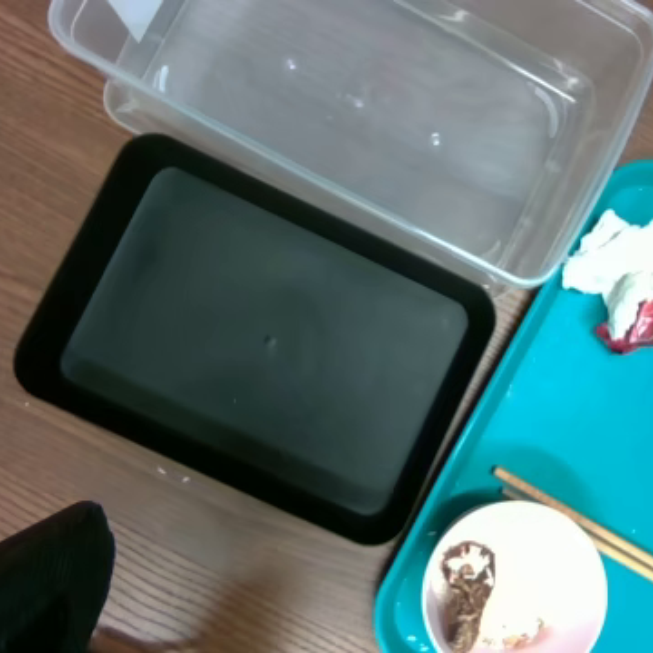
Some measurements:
jaw tip to the black tray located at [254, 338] distance - 334 mm.
tool-frame up/down offset to the bowl located at [548, 565] - Down: 248 mm.
the bowl located at [548, 565] side relative to gripper (left/right) - Right.
the bowl located at [548, 565] approach depth from the jaw tips - 218 mm.
